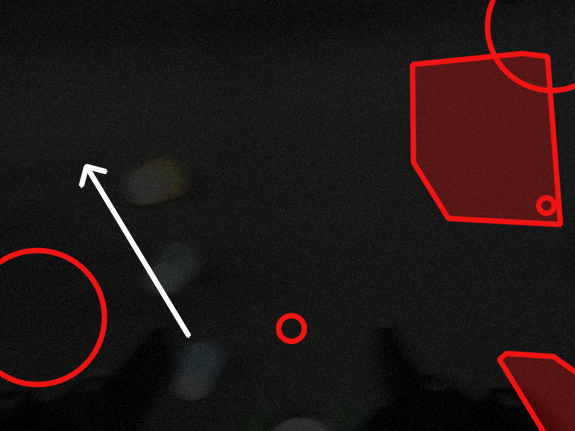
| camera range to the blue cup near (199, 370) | 0.609 metres |
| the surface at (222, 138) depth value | 0.590 metres |
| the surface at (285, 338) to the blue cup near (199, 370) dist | 0.171 metres |
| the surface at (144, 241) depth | 0.633 metres |
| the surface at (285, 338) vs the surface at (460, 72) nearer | The surface at (460, 72) |
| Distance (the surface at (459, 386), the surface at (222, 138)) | 0.686 metres |
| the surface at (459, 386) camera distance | 0.716 metres |
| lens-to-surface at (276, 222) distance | 0.627 metres |
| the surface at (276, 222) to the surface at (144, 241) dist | 0.244 metres |
